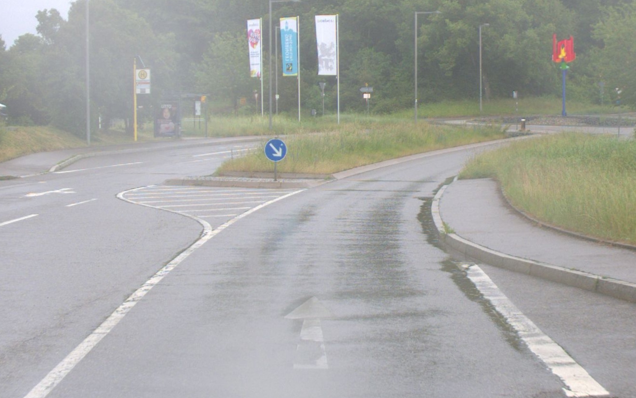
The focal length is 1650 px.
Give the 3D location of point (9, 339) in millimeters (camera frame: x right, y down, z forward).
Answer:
(-2293, 1039, 12277)

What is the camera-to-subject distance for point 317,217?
4313cm

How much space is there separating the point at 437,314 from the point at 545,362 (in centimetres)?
240

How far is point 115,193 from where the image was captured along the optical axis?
119ft

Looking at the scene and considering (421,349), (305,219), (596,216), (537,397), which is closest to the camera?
(537,397)

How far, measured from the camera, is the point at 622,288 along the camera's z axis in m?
15.6

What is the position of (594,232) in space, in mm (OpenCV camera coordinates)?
(3670, 445, 21894)

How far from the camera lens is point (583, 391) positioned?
1024cm

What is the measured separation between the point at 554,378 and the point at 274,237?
32.4 metres

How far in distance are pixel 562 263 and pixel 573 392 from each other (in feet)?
25.4

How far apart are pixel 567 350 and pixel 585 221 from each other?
10885mm

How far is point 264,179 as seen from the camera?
42559mm

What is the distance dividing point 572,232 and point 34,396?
45.6ft

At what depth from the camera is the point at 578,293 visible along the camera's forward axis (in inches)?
640

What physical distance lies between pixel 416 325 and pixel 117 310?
2.61 meters

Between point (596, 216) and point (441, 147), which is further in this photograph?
point (441, 147)

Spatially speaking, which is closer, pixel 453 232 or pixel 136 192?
pixel 453 232

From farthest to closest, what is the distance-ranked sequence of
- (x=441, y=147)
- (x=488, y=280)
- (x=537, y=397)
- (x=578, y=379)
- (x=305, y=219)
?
(x=441, y=147), (x=305, y=219), (x=488, y=280), (x=578, y=379), (x=537, y=397)

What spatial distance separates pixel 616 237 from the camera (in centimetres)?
2065

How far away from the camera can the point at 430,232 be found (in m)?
25.6

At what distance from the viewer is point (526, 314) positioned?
14.7 meters

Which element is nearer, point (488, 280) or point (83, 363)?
point (83, 363)

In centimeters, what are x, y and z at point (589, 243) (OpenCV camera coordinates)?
(341, 56, 2075)
